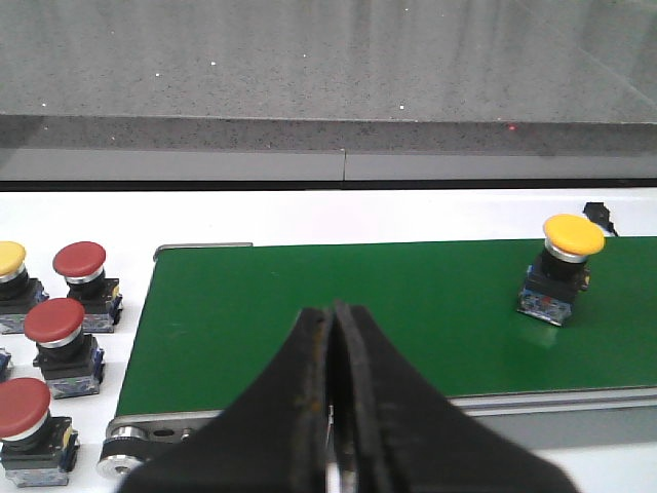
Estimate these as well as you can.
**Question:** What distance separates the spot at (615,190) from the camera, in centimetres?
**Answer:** It's roughly 63.8 cm from the lens.

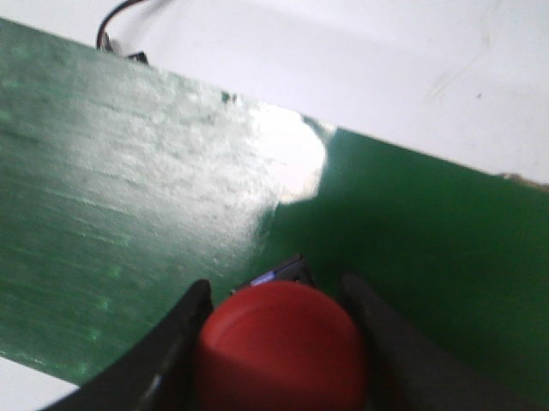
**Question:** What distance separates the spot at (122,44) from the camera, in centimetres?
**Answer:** It's roughly 26.8 cm from the lens.

